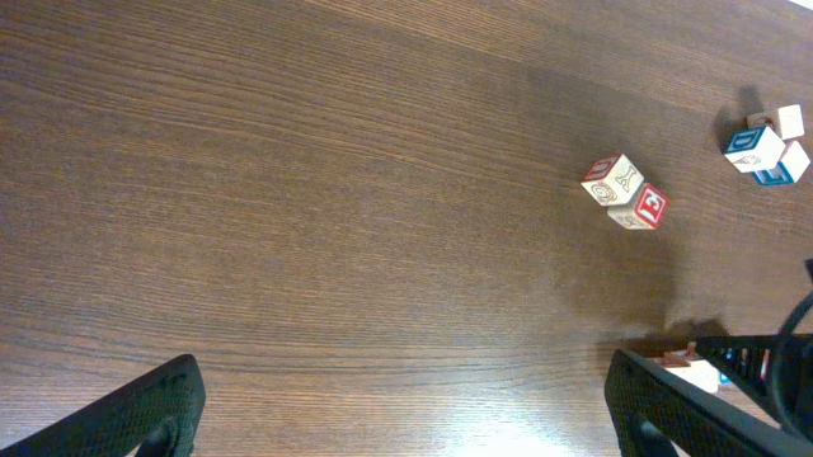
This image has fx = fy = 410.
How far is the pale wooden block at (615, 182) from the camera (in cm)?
35.1
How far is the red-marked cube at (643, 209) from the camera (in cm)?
33.0
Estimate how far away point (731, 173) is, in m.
0.41
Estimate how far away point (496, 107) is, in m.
0.34
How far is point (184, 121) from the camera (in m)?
0.27
